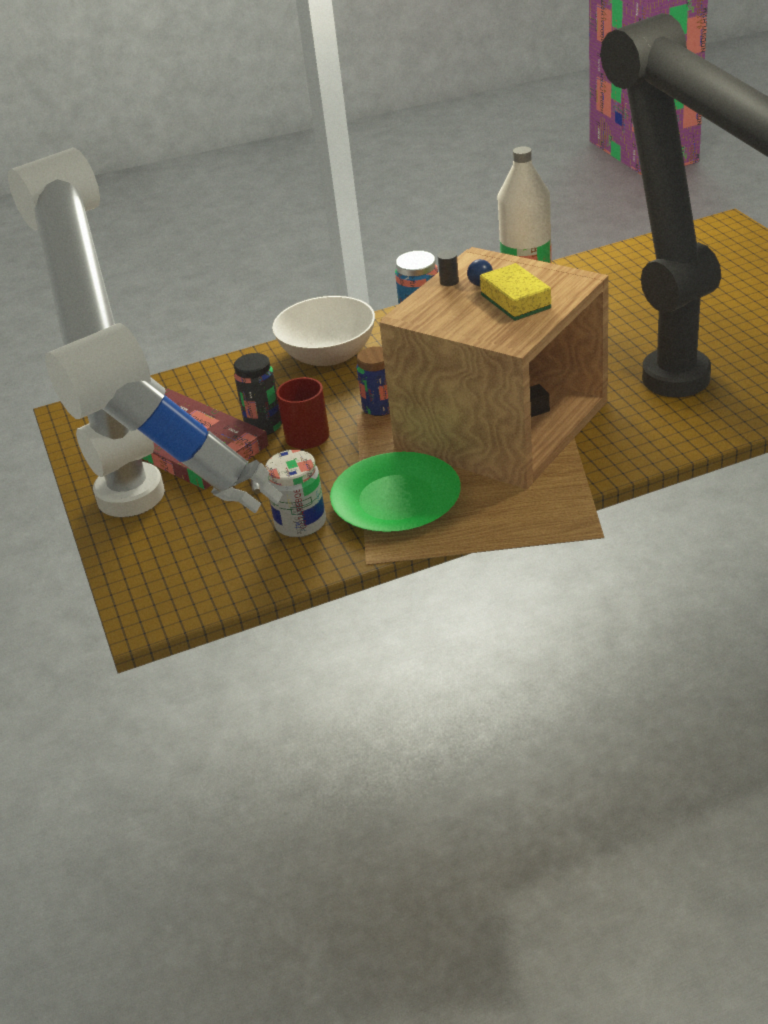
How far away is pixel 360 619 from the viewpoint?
8.735 feet

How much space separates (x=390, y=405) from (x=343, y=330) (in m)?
0.379

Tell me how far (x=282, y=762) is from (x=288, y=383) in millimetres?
778

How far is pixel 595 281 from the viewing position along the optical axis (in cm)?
186.2

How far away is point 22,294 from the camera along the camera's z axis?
4.041 meters

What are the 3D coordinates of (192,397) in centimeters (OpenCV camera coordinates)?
(-32.9, -19.7, 215.2)

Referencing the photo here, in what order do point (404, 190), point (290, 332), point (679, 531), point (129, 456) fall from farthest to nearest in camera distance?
point (404, 190)
point (679, 531)
point (290, 332)
point (129, 456)

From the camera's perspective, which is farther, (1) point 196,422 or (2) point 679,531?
(2) point 679,531

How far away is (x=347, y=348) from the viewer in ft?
6.979

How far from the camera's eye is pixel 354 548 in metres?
1.786

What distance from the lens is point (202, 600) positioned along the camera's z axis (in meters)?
1.731

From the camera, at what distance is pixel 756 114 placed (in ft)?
5.343

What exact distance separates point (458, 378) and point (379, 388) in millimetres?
232

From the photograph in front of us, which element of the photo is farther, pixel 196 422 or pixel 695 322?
pixel 695 322

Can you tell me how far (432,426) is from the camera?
1.891 metres

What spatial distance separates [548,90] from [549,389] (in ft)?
10.937

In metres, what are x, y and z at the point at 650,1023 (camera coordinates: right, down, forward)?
(0.402, 0.772, 1.891)
